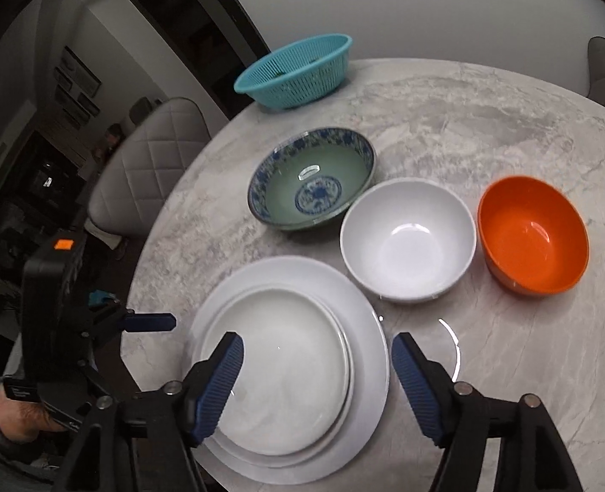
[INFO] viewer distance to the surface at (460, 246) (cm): 18
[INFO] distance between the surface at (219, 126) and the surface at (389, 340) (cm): 229
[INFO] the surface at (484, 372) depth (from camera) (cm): 15
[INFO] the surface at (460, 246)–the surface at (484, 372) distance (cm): 11
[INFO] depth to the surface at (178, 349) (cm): 30
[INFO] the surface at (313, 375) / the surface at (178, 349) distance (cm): 21
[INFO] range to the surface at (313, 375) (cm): 20
